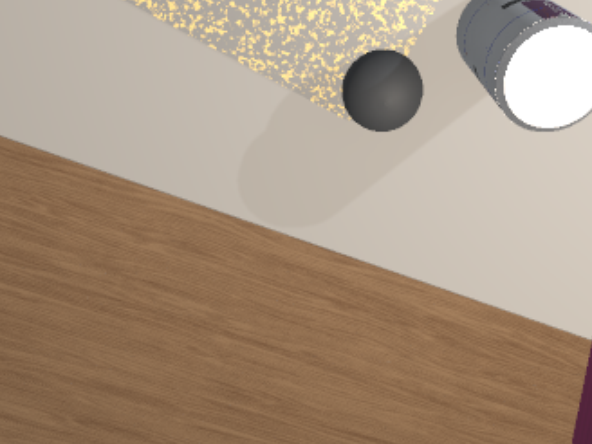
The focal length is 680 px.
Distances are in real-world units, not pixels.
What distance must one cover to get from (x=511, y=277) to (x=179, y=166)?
0.296m

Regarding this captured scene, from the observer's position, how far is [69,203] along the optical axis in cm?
131.6

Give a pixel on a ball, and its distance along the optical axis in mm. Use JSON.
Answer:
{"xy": [381, 91], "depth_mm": 447}

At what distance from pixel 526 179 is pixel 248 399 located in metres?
1.142

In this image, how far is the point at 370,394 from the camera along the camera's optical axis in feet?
5.041

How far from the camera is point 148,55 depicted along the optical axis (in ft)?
1.625

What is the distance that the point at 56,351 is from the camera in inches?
58.58

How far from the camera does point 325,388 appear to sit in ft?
5.021

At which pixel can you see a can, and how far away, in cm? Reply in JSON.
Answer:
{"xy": [535, 56], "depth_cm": 36.9}

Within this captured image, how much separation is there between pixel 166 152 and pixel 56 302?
39.59 inches

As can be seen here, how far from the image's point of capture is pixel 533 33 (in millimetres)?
364

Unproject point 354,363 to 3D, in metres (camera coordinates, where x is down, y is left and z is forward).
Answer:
(0.315, -0.130, 1.495)

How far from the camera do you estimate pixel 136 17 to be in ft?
1.583

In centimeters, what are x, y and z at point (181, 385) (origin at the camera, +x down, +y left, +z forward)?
(36.9, 25.9, 153.0)

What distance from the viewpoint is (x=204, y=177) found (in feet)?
1.774
